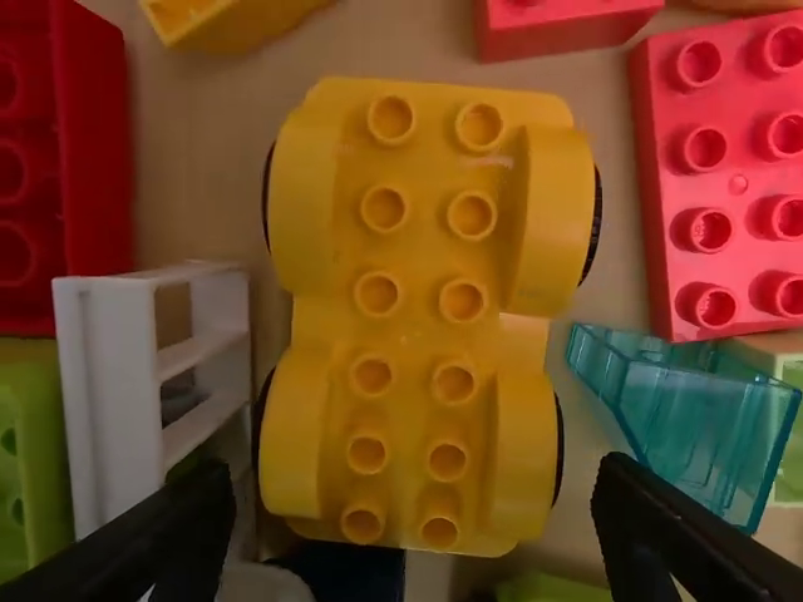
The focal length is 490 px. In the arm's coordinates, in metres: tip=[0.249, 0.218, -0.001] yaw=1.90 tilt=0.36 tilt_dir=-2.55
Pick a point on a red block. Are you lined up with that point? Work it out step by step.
Red block: pixel (65, 116)
Where the gripper would land: (417, 469)
Offset right in the image: about -0.068 m
Offset up in the image: about 0.072 m
Image right, in the arm's axes = (cos(yaw), sin(yaw)) = (cos(1.90), sin(1.90)) = (-0.323, 0.946)
Image up, in the arm's axes = (-sin(yaw), cos(yaw)) = (-0.946, -0.323)
Move = offset right * image right + offset up * image up = -0.068 * (-0.323, 0.946) + 0.072 * (-0.946, -0.323) = (-0.046, -0.088) m
New position = tip + move = (0.249, 0.218) + (-0.046, -0.088) = (0.203, 0.130) m
Distance to move = sqrt((-0.046)^2 + (-0.088)^2) = 0.099 m
Lined up (within 0.02 m)? 0.099 >= 0.02, so no
